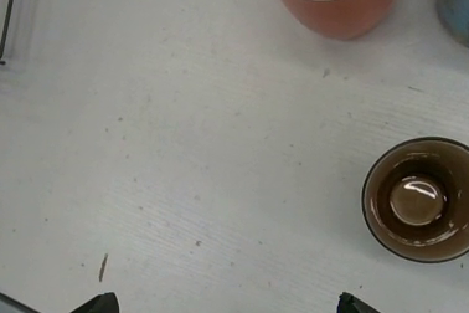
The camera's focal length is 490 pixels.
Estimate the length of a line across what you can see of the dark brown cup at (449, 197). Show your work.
Physical span ≈ 6.3 cm
Opposite edges: (448, 140), (451, 259)
Span in pixels = √((451 - 448)² + (259 - 140)²) = 119 px
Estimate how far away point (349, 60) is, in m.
0.346
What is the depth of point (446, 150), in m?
0.267
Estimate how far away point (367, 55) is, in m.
0.342
